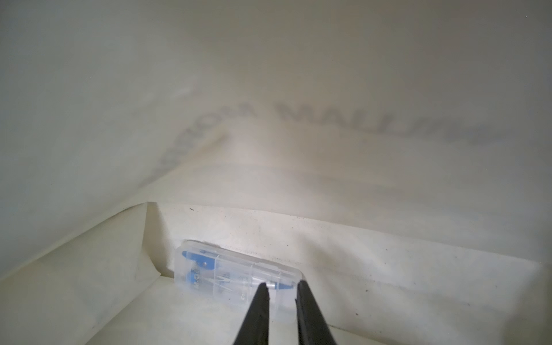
- measured distance the surface at <271, 333> to the surface at <317, 298>: 6.1 cm.
- the surface at <317, 298> z distance from camera: 20.1 cm.
- the surface at <271, 333> camera range: 20.7 cm.
